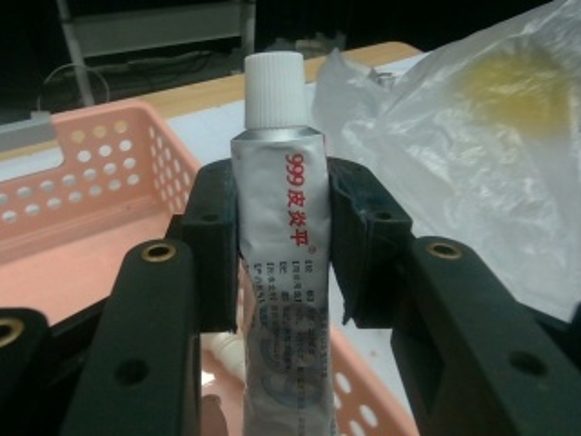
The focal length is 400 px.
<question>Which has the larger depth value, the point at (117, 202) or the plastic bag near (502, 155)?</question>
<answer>point at (117, 202)</answer>
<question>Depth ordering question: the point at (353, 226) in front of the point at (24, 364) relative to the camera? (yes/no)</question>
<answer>no</answer>
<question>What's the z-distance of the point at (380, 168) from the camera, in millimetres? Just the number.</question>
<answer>250</answer>
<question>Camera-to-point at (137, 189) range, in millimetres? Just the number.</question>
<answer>306</answer>
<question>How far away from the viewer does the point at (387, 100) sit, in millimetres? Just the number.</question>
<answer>259</answer>
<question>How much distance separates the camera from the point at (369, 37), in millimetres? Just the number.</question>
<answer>1518</answer>
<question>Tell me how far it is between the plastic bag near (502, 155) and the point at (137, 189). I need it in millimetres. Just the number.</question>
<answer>256</answer>
